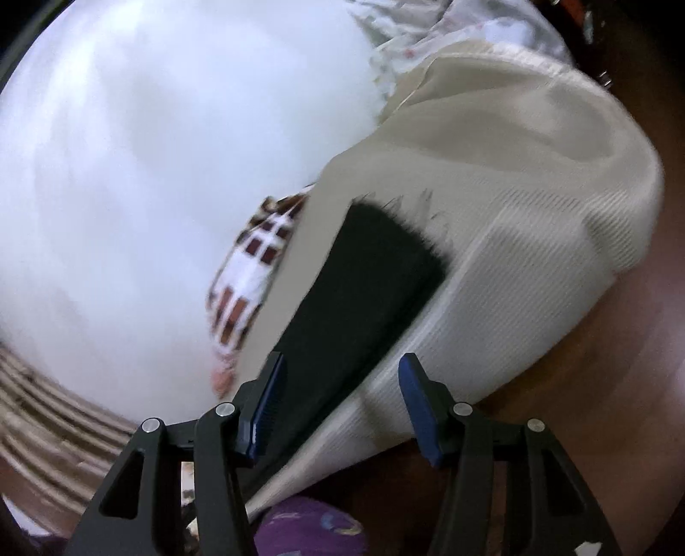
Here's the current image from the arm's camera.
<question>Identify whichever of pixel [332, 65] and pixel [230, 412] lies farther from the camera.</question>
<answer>pixel [332, 65]</answer>
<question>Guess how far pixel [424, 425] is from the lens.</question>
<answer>around 3.0 inches</answer>
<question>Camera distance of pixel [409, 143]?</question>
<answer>around 13.0 inches</answer>
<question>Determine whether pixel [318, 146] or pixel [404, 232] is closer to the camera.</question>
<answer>pixel [404, 232]</answer>
